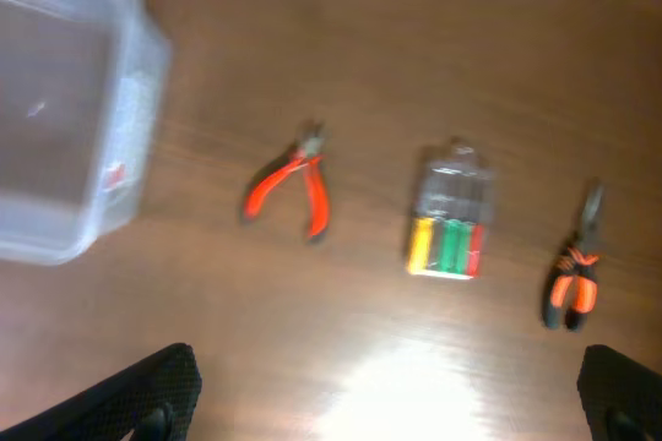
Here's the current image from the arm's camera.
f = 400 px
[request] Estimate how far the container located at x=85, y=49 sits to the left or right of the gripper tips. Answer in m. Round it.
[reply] Left: 0.25 m
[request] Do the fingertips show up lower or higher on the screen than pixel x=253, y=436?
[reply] Higher
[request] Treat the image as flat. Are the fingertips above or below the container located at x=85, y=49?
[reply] Below
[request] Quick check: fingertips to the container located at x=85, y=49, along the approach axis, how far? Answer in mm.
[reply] 282 mm
